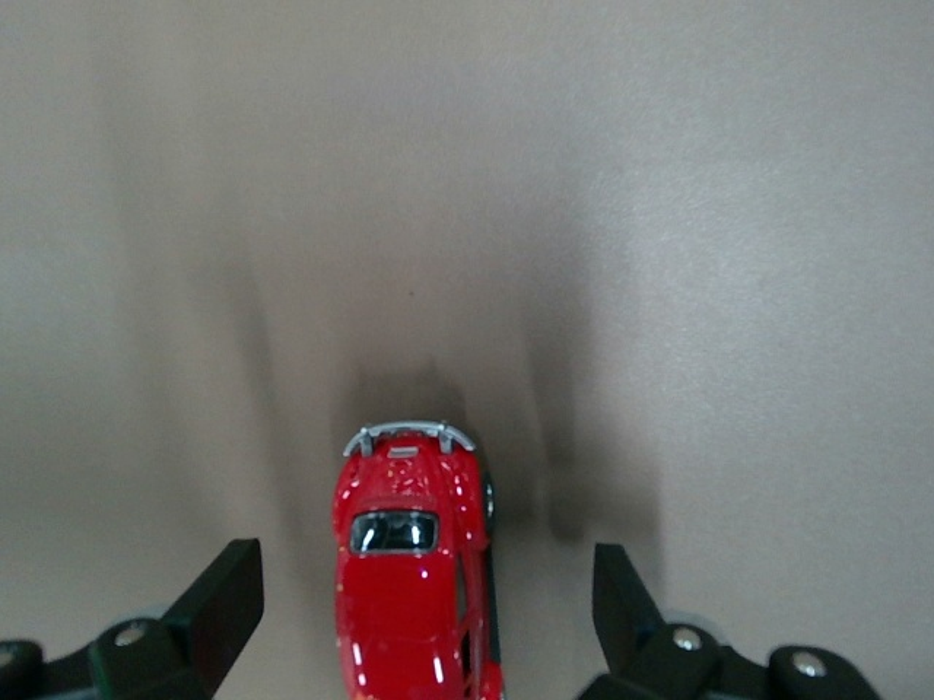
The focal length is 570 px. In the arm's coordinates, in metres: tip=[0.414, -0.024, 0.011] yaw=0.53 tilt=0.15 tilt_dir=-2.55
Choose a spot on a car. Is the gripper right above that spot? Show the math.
Car: at (413, 514)
Going straight down, the gripper lands at: (433, 557)
Gap right in the picture ~ 0.000 m
Gap up in the picture ~ 0.021 m
Picture right, in the arm's axes = (cos(yaw), sin(yaw)) = (cos(0.53), sin(0.53)) = (0.863, 0.506)
Picture up, in the arm's axes = (-sin(yaw), cos(yaw)) = (-0.506, 0.863)
Move = gap right * picture right + gap up * picture up = 0.000 * (0.863, 0.506) + 0.021 * (-0.506, 0.863) = (-0.011, 0.018) m
Target = tip + move = (0.414, -0.024) + (-0.011, 0.018) = (0.403, -0.006) m
Distance to move = sqrt((-0.011)**2 + 0.018**2) = 0.021 m
Lined up (within 0.02 m)? 0.021 >= 0.02, so no
